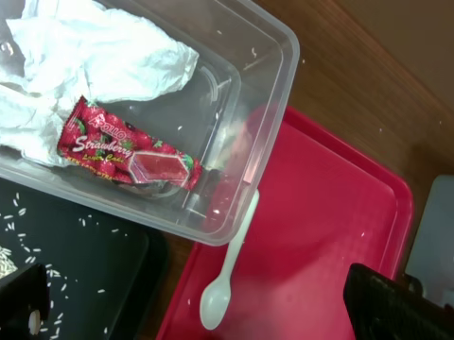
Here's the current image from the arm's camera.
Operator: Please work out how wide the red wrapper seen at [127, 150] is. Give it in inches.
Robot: 2.0 inches.
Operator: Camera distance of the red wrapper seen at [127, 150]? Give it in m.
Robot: 0.286 metres.
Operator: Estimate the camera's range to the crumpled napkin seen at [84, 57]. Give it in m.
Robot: 0.266 metres.
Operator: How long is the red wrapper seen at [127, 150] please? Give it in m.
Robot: 0.132 metres.
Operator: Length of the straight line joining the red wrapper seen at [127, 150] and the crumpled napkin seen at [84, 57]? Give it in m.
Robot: 0.089 metres.
